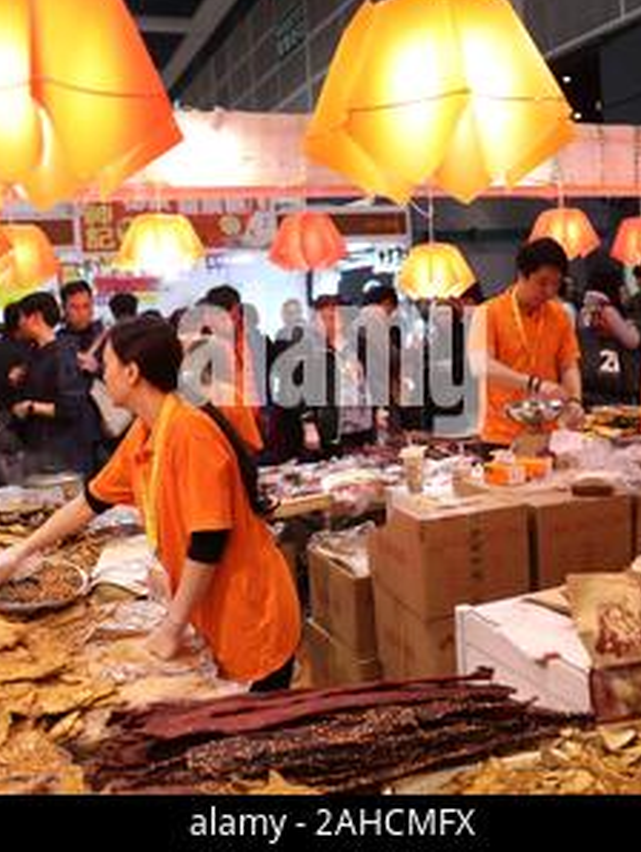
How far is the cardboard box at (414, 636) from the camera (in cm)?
318.4
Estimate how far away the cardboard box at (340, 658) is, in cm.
397.3
